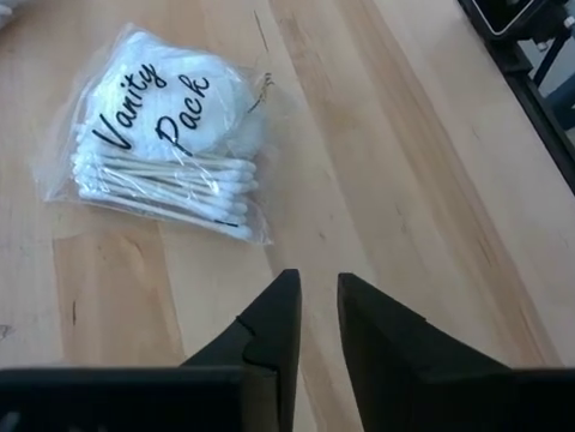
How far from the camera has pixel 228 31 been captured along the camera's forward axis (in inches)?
8.86

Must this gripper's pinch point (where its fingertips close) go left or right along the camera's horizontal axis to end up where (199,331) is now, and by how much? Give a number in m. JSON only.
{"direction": "left", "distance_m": 0.045}

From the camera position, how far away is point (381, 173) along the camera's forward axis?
0.677 feet

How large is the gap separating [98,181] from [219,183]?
51 mm

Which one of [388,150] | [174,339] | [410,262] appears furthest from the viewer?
[388,150]

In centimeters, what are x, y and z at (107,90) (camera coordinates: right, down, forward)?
(-7.9, -5.5, 16.9)

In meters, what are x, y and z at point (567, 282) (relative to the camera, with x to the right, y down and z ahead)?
(0.146, 0.035, 0.202)

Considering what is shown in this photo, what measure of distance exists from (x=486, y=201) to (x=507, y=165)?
3.1 centimetres

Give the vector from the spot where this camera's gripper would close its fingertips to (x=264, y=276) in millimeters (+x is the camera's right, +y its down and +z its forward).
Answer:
(-19, 7, 62)

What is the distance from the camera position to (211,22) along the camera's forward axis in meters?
0.225

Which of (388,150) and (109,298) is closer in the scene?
(109,298)

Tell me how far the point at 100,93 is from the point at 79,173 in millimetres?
37

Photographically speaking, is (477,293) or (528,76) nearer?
(477,293)

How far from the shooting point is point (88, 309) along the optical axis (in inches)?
6.01

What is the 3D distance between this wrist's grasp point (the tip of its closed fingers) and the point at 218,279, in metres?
0.070

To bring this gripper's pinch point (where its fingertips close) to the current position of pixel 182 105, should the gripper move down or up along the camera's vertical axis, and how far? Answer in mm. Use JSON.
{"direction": "up", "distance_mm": 67}

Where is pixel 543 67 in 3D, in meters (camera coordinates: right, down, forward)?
(0.167, -0.097, 0.253)

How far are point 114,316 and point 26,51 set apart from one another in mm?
144

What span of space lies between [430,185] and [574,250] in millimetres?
87

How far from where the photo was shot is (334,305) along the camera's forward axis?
6.80 inches

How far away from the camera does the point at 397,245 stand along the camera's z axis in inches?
7.52

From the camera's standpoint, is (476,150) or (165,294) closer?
(165,294)

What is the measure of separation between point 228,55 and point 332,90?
0.062 m

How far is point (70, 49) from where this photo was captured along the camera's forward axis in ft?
0.652

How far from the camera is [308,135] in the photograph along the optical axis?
0.207 metres

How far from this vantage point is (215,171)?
0.166 m

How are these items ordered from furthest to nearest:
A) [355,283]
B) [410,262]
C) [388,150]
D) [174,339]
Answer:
[388,150] → [410,262] → [174,339] → [355,283]
